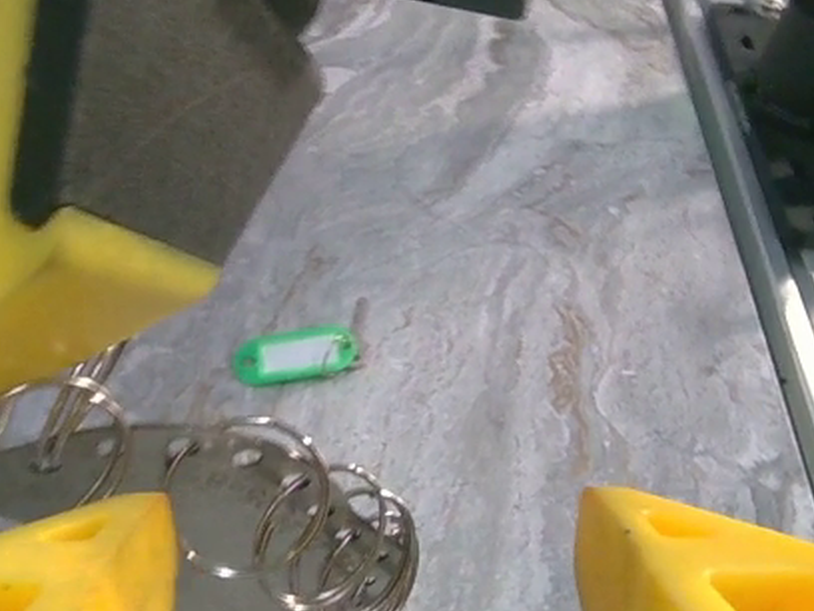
1. how much further does the gripper need to advance to be level with the metal rail at (751, 162)
Give it in millimeters. A rough figure will do.
~308 mm
2. Could you tell me how far to the left or right the metal rail at (751, 162) is from the fingers in millimeters? A rough figure will do.
right: 193 mm
